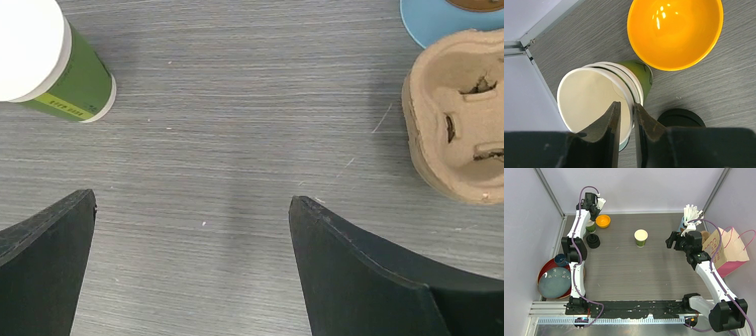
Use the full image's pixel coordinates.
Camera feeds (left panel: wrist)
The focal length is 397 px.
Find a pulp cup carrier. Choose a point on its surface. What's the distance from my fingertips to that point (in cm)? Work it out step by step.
Where the fingertips would meet: at (189, 204), depth ≈ 14.9 cm
Pulp cup carrier: at (469, 122), depth ≈ 26.8 cm
Forward = object depth − fingertip depth = 26.8 − 14.9 = 11.9 cm
Right of the fingertips ≈ 18.8 cm
Down from the fingertips ≈ -4.1 cm
Straight-line distance = √(forward² + right² + down²) = √(11.9² + 18.8² + (-4.1)²) = 22.6 cm
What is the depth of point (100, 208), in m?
0.359
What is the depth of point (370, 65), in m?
0.321
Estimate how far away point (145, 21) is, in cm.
38.6
